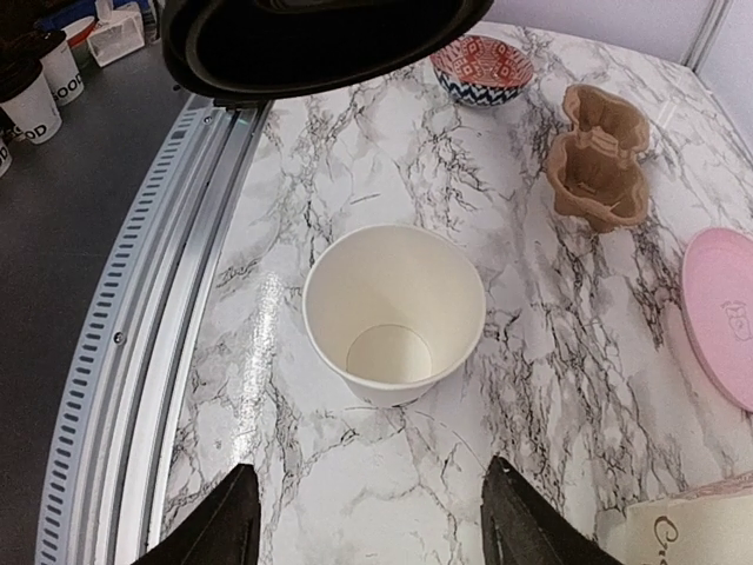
- What's the straight-line gap from fingertip to the inner cup at (395, 306)? Round it.
- About 0.19 m.
- Find the depth of the pink plate at (718, 264). Round it.
- About 0.31 m.
- In which lateral direction, left or right, does the pink plate at (718, 264) sit relative to the gripper?
- Right.
